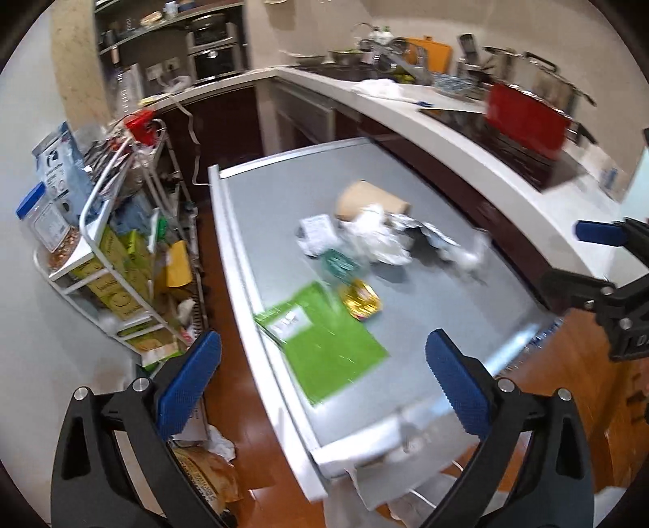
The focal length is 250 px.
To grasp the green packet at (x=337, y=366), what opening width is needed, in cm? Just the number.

8.3

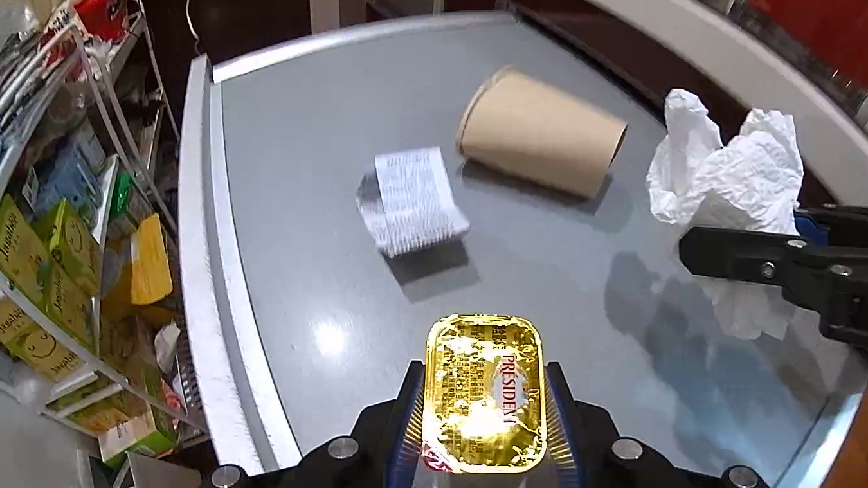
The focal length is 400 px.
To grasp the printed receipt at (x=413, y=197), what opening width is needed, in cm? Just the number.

5.2

